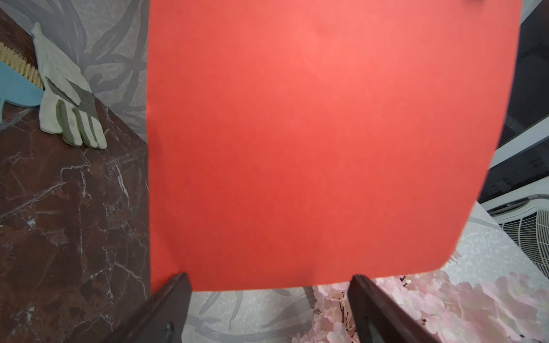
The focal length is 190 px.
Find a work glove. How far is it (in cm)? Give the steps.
Location: (67, 115)
Opposite edges: (44, 36), (76, 145)
Apparent size = sqrt((76 - 44)^2 + (145 - 36)^2) = 114 px
Actual size: about 25.2 cm
Distance = focal length * actual size / apparent size = 190 * 25.2 / 114 = 42.0 cm
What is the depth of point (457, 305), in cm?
26.4
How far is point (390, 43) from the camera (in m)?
0.092
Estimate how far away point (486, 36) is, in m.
0.101
